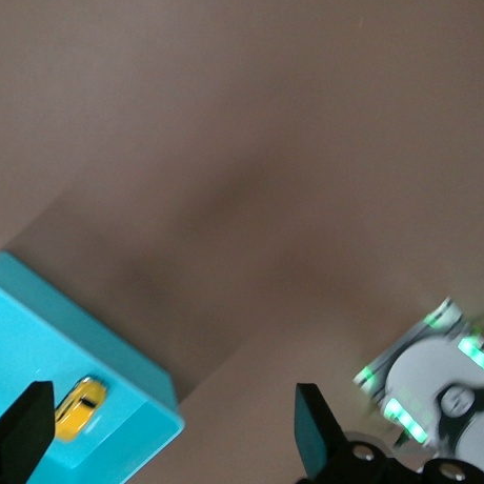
Is a right pan the correct fix for the car being off-centre?

no

Which side should I shove the car from, left or right, so it slides out of the frame across the closer side edge?

right

